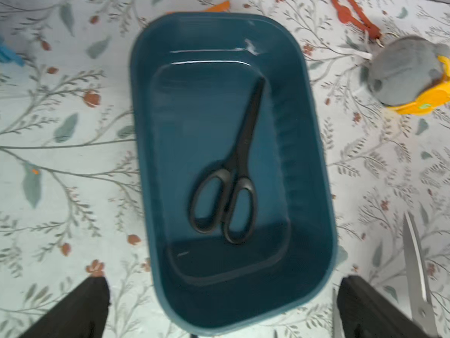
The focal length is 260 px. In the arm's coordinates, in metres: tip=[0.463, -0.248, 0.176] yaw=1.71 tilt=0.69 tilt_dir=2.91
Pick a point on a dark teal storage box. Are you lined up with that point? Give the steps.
Dark teal storage box: pixel (314, 155)
Where the gripper would land if lowered vertically: (182, 227)
Offset right in the image ≈ 0.122 m
Offset up in the image ≈ 0.067 m
Image right, in the arm's axes = (cos(yaw), sin(yaw)) = (cos(1.71), sin(1.71)) = (-0.139, 0.990)
Image up, in the arm's axes = (-sin(yaw), cos(yaw)) = (-0.990, -0.139)
Move = offset right · image right + offset up · image up = 0.122 · (-0.139, 0.990) + 0.067 · (-0.990, -0.139) = (-0.083, 0.111) m
Target = tip + move = (0.463, -0.248) + (-0.083, 0.111) = (0.380, -0.137) m
Length of the move = √((-0.083)² + 0.111²) = 0.139 m
Lined up (within 0.02 m)? 0.139 ≥ 0.02, so no
